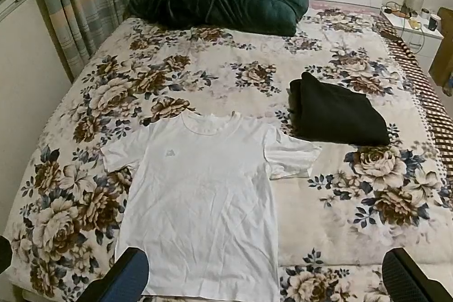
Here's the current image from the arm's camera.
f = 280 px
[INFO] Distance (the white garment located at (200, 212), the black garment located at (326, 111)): 502 millimeters
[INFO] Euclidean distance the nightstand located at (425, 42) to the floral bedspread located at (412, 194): 1433 millimeters
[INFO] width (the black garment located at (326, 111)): 314 millimeters
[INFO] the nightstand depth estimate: 1608 millimeters
